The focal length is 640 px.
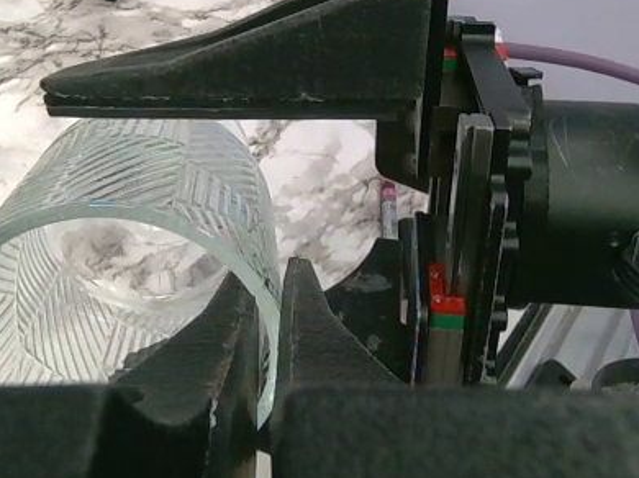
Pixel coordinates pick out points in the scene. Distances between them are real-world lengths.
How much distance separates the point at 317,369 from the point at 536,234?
3.54 inches

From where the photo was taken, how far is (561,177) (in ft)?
0.51

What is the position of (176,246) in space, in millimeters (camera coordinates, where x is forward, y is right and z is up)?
(359, -80, -4)

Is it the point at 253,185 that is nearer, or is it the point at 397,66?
the point at 397,66

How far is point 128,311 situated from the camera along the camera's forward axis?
0.17 metres

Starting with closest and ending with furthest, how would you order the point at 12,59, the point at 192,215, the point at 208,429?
the point at 208,429 → the point at 192,215 → the point at 12,59

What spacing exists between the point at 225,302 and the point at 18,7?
1.167ft

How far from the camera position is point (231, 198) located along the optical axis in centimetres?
13.4

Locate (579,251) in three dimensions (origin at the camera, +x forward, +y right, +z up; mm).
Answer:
(157, 63, -3)

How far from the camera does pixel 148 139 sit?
0.462ft

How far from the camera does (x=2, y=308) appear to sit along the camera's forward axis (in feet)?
0.47

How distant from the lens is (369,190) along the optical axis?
43.7 cm

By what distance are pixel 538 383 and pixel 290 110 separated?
1.129 ft

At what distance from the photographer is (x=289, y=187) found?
1.344ft

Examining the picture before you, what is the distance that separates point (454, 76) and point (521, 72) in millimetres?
19

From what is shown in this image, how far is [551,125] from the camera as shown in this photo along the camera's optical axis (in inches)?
6.29

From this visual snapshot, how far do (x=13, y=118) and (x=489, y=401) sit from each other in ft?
1.22

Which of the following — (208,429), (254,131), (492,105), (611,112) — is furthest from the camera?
(254,131)

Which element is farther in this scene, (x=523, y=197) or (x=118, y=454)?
(x=523, y=197)

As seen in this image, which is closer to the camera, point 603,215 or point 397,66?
point 397,66

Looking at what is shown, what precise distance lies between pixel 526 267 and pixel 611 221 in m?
0.02

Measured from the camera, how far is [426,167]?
0.18 meters

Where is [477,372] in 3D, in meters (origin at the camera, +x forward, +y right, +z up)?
(0.152, 0.037, -0.031)
